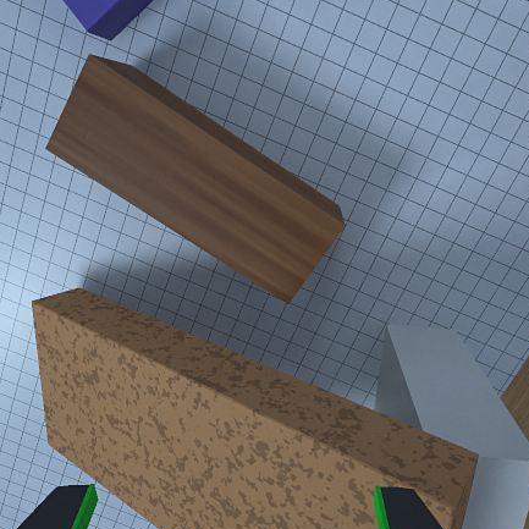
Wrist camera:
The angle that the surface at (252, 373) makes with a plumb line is 0 deg.
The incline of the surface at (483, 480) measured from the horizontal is 0 deg.
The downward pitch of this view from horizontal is 72 deg.
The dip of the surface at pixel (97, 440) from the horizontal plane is 31 deg.
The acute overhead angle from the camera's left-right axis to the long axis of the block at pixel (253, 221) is 33 deg.
